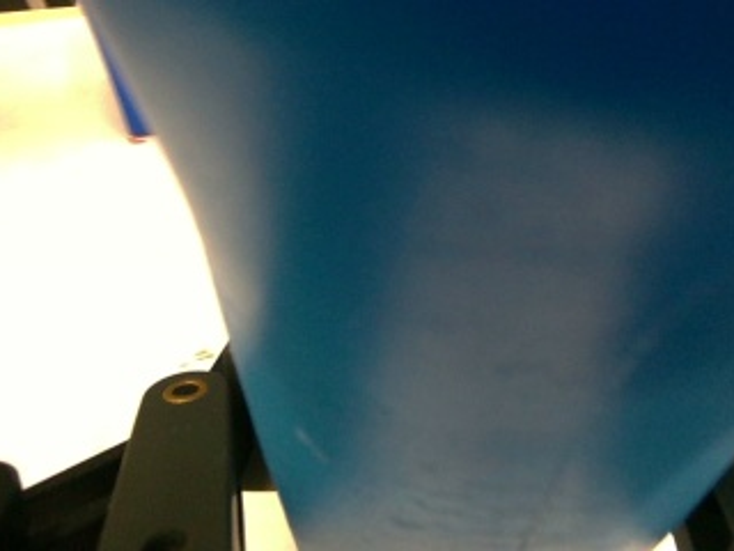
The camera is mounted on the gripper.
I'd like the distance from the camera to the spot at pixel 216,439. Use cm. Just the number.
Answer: 6.9
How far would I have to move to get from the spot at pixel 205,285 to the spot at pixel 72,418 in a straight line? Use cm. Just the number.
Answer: 8.4
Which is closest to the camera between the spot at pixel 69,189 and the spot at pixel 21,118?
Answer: spot at pixel 69,189
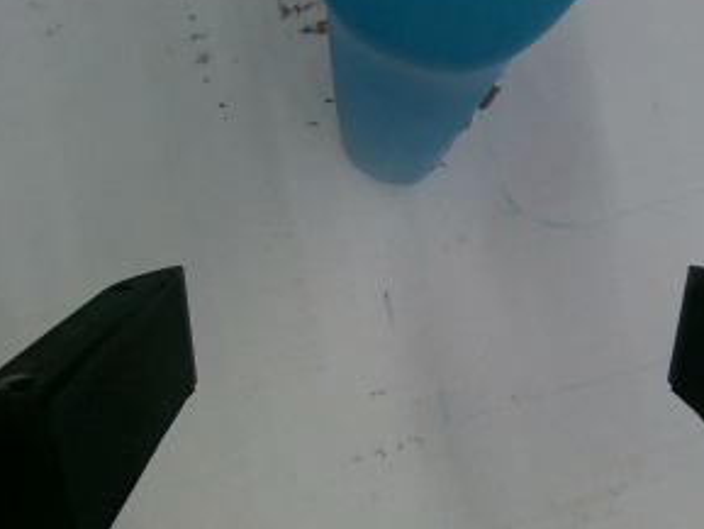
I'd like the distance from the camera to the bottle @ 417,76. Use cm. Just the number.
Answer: 9.2
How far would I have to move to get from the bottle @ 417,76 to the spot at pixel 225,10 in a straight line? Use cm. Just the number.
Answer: 18.2
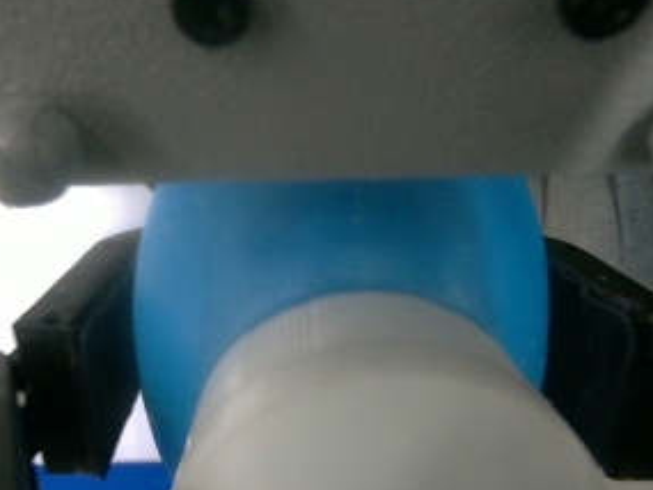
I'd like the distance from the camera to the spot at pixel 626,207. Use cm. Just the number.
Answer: 36.6
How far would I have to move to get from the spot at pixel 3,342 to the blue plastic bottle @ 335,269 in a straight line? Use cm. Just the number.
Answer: 28.7
